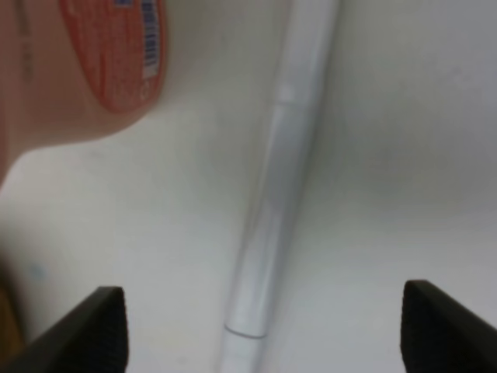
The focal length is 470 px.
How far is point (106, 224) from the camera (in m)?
0.178
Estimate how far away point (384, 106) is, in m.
0.155
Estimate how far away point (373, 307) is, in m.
0.180
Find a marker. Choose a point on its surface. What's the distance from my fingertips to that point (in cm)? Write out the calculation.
Where the fingertips would meet: pixel (266, 310), depth ≈ 12.0 cm
Marker: pixel (283, 179), depth ≈ 16.5 cm
Ahead = object depth - fingertip depth = 16.5 - 12.0 = 4.5 cm
Right of the fingertips ≈ 0.8 cm
Down from the fingertips ≈ -3.5 cm
Total distance = sqrt(ahead^2 + right^2 + down^2) = sqrt(4.5^2 + 0.8^2 + (-3.5)^2) = 5.8 cm
